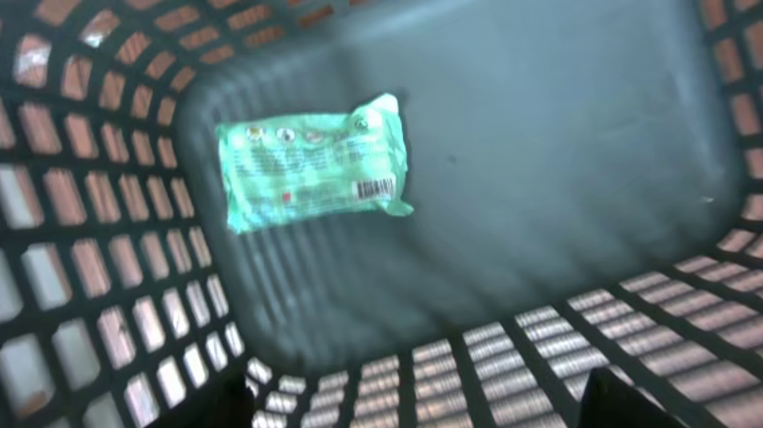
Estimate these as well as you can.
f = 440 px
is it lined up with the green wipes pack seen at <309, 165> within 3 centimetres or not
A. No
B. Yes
A.

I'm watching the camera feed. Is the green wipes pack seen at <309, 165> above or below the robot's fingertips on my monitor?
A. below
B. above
B.

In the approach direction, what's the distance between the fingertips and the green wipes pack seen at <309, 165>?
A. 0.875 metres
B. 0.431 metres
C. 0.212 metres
C.

